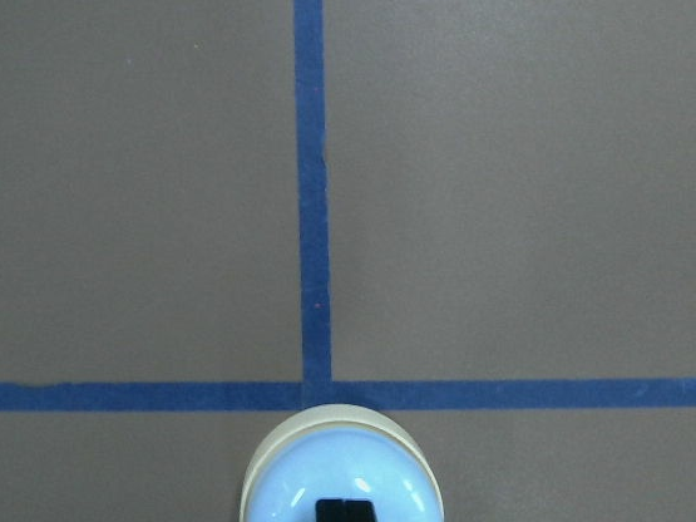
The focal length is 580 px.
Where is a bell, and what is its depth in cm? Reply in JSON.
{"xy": [341, 462], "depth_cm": 16.2}
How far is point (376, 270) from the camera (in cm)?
19.5
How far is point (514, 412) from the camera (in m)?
0.194
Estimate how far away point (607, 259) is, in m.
0.195
